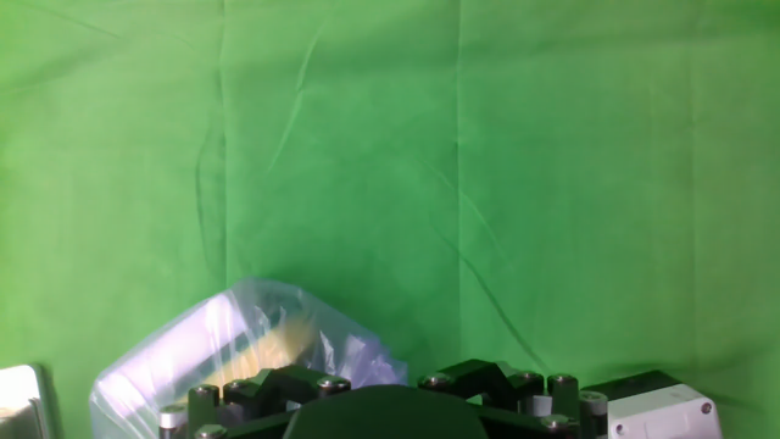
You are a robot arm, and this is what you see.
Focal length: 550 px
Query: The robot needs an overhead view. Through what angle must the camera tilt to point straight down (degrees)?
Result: 1
